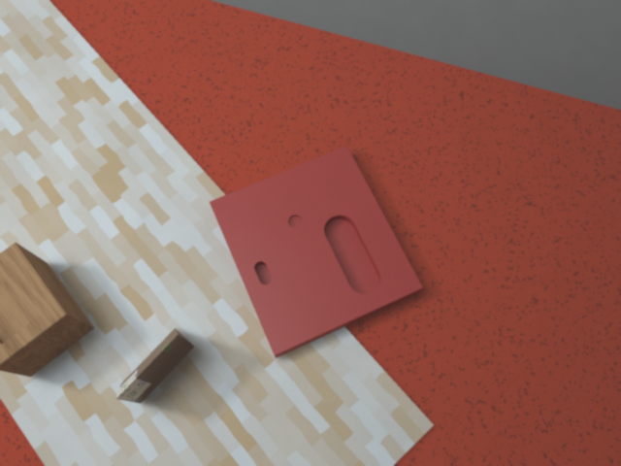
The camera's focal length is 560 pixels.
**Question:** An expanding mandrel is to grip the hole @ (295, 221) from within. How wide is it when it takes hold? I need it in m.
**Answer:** About 0.01 m.

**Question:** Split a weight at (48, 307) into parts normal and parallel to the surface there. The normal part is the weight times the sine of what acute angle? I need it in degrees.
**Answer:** About 90°.

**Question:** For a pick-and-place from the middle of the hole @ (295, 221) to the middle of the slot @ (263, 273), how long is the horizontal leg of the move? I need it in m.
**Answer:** About 0.05 m.

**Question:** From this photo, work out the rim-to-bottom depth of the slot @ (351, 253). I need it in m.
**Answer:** About 0.01 m.

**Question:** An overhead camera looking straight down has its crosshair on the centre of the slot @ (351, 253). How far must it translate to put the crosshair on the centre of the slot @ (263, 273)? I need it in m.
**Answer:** About 0.07 m.

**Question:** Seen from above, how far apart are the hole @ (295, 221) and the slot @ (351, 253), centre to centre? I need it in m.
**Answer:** About 0.05 m.

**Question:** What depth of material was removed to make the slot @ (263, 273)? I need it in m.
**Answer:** About 0.01 m.

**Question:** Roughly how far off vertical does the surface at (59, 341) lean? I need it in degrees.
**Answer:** About 0°.

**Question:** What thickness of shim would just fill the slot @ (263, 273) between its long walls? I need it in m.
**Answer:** About 0.01 m.

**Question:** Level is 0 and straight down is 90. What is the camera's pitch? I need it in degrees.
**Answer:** About 70°.

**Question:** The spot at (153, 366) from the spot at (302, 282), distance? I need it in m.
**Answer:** About 0.13 m.

